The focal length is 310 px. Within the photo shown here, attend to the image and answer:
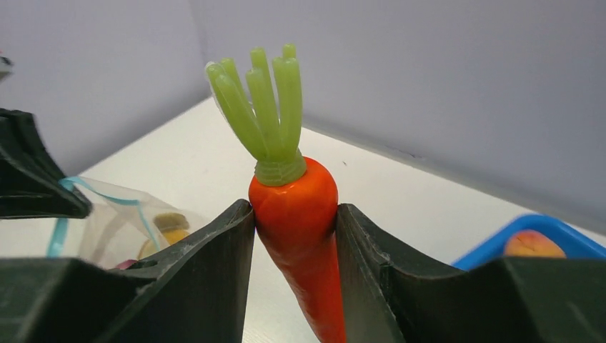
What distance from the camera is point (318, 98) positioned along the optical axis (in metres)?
0.80

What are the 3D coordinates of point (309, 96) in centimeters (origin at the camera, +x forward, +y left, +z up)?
(81.7, -2.3, 19.6)

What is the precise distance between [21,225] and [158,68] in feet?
1.63

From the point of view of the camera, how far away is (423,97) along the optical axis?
631 millimetres

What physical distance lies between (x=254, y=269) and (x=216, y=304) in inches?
18.58

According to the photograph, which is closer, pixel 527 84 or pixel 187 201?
pixel 527 84

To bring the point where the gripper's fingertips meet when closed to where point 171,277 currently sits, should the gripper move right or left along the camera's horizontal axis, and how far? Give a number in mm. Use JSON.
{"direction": "left", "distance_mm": 20}

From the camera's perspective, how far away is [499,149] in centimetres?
60.5

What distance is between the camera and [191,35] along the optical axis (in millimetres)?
909

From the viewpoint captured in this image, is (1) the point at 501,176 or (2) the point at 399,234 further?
(1) the point at 501,176

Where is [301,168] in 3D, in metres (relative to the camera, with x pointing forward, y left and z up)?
(0.127, -0.001, 0.000)

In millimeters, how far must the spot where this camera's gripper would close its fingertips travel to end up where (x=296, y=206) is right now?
26

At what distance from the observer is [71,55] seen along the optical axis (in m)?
0.68

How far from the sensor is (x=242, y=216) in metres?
0.12

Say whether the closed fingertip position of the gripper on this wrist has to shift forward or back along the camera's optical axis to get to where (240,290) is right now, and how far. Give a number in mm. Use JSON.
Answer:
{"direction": "back", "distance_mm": 37}

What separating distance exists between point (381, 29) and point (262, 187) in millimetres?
577

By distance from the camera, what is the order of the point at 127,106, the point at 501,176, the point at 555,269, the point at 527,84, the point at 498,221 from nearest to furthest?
1. the point at 555,269
2. the point at 527,84
3. the point at 498,221
4. the point at 501,176
5. the point at 127,106

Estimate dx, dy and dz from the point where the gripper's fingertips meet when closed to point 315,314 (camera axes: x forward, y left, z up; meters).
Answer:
(0.018, -0.011, -0.060)

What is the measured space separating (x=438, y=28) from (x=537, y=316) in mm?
612

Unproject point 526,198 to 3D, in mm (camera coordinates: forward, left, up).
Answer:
(611, -452, -56)

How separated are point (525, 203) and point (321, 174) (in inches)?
25.33

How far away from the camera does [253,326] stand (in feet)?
1.51

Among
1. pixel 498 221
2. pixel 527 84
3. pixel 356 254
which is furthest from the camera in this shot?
pixel 498 221

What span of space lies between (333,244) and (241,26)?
803 millimetres

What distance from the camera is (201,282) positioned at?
0.224 feet

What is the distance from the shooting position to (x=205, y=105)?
950mm

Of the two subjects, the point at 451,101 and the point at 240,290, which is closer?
the point at 240,290
